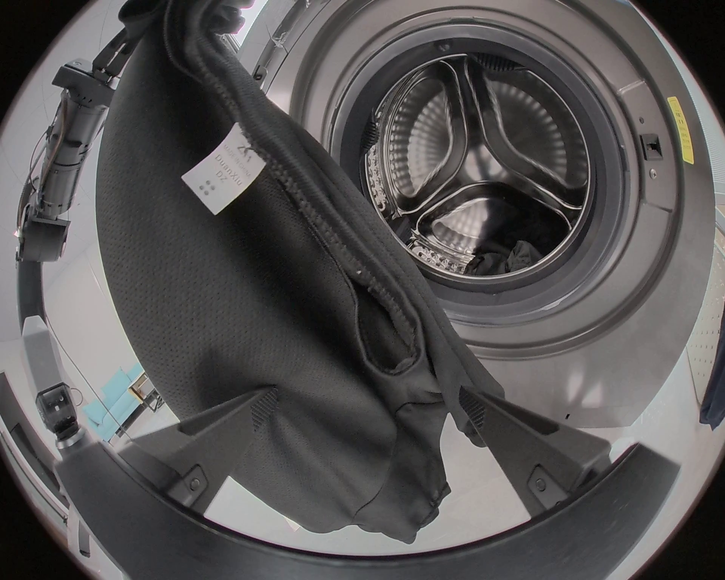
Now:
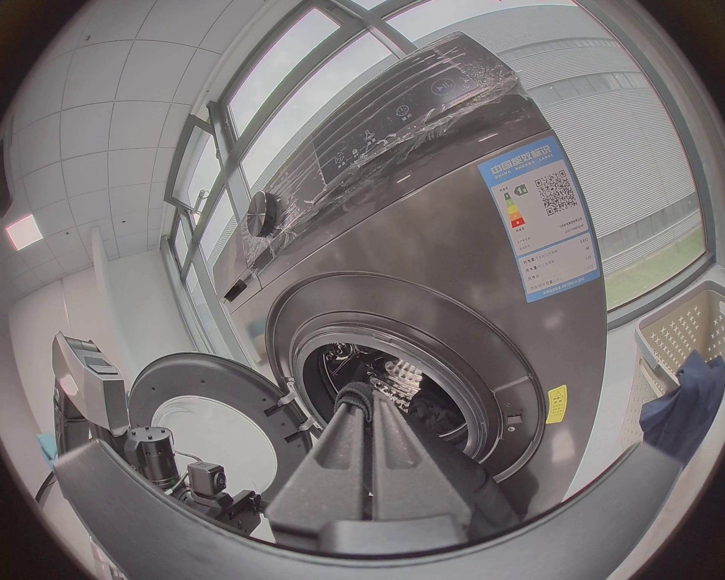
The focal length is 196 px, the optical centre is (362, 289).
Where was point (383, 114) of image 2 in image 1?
out of view
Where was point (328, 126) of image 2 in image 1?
out of view
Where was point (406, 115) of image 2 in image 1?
out of view
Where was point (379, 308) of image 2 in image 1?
out of view
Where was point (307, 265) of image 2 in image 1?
out of view
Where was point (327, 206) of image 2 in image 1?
out of view
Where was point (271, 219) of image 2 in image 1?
out of view
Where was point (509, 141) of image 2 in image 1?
out of view
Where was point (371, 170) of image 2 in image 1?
out of view
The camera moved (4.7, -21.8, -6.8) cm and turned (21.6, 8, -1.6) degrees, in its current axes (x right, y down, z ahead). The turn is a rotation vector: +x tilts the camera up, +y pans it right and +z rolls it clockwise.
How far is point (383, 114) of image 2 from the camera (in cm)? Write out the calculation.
Same point in image 1: out of view, so can't triangulate
Depth ≈ 12.3 cm
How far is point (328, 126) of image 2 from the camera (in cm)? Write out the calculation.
Same point in image 1: out of view, so can't triangulate
Depth ≈ 15.5 cm
